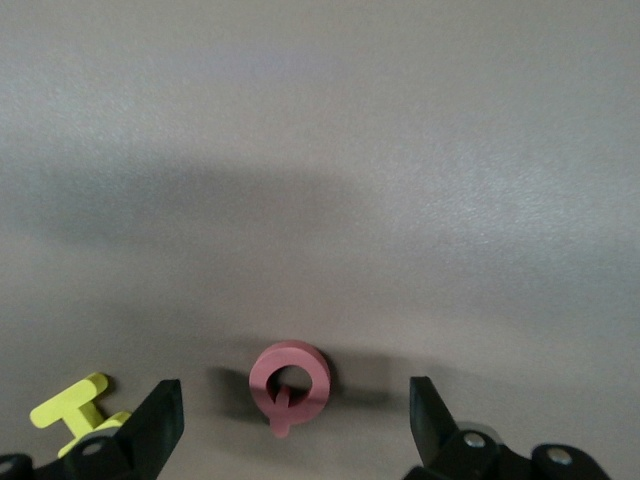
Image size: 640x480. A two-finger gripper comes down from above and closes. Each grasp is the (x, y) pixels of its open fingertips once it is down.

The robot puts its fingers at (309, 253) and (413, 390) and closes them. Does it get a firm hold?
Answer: No

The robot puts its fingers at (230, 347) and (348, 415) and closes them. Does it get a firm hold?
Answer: Yes

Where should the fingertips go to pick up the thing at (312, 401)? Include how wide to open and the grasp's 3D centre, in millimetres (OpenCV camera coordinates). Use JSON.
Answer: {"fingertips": [[227, 365], [354, 395]], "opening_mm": 54, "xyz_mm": [-13, 58, 160]}

